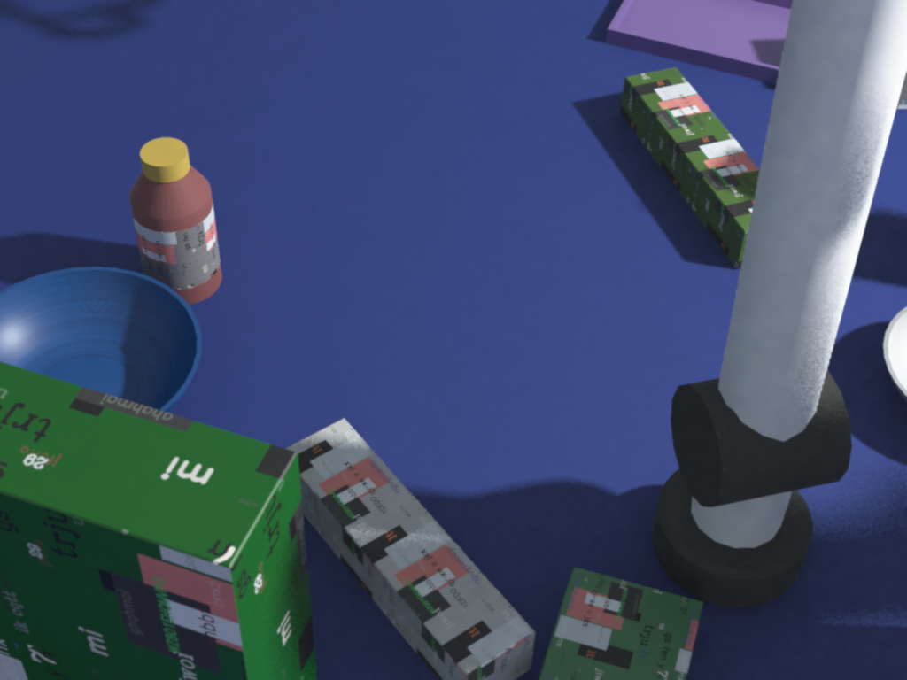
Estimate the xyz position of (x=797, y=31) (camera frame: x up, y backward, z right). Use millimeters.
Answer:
(127, -565, 141)

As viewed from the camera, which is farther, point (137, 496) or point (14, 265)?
point (14, 265)

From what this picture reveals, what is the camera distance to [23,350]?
2.919 feet

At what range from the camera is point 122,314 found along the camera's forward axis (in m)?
0.906

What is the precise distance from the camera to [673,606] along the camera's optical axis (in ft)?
2.446

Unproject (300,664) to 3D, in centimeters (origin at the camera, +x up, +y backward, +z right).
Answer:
(-15.7, -66.3, -7.4)

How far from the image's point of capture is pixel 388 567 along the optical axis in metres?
0.747

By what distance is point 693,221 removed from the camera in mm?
1015

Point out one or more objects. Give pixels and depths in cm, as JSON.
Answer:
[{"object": "bowl", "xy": [103, 333], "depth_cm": 90.6}, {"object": "bottle", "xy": [175, 221], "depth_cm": 88.7}]

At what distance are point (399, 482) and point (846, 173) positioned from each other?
1.050ft

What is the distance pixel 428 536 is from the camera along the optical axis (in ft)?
2.503

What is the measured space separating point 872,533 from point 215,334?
1.438 ft

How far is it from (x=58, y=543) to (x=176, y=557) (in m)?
0.059

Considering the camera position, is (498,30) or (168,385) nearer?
(168,385)

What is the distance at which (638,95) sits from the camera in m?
1.065

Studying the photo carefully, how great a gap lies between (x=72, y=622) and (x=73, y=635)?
1.1 cm

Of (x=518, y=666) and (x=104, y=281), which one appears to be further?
(x=104, y=281)

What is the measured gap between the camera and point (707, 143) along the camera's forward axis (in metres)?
1.023
